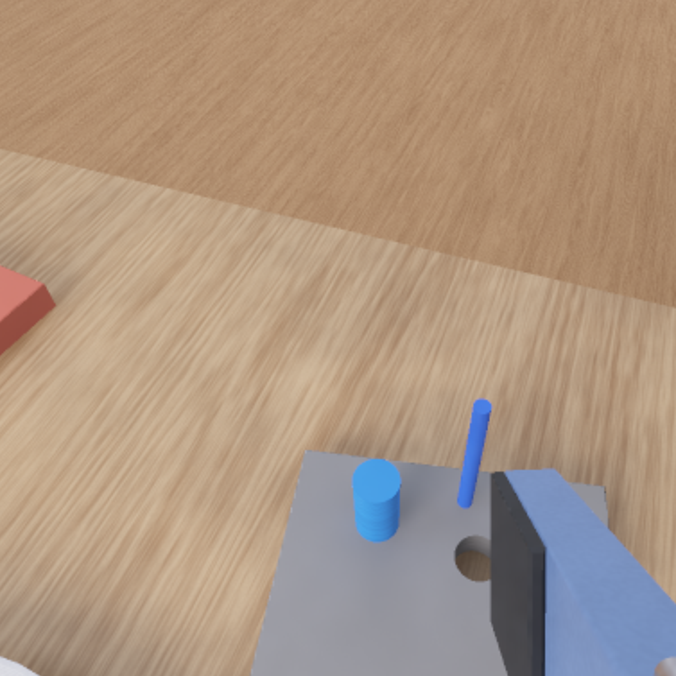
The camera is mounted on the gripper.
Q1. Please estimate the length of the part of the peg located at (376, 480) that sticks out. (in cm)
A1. 2.6

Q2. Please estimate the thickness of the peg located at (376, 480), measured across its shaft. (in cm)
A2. 1.4

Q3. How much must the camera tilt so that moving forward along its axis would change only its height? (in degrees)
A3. 40

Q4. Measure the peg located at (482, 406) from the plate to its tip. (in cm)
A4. 5.4

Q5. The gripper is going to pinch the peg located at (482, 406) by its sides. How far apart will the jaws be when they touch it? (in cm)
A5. 0.5

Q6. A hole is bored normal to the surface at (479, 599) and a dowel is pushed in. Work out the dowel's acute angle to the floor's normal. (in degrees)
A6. 0

